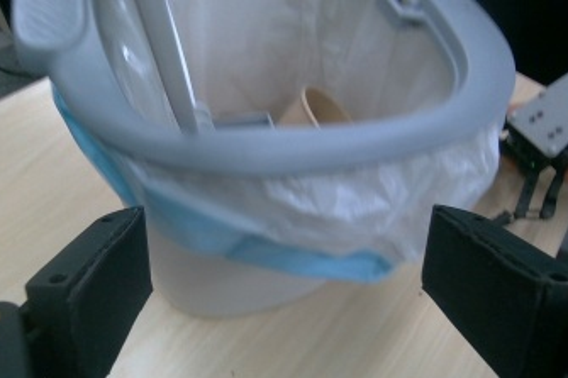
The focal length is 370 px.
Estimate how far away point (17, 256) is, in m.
0.342
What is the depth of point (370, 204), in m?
0.145
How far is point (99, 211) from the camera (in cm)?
37.6
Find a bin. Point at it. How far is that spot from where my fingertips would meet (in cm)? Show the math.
Where the fingertips would meet: pixel (282, 228), depth ≈ 11.4 cm
Bin: pixel (287, 207), depth ≈ 13.6 cm
Ahead = object depth − fingertip depth = 13.6 − 11.4 = 2.2 cm
Right of the fingertips ≈ 0.4 cm
Down from the fingertips ≈ -0.6 cm
Straight-line distance = √(ahead² + right² + down²) = √(2.2² + 0.4² + (-0.6)²) = 2.3 cm
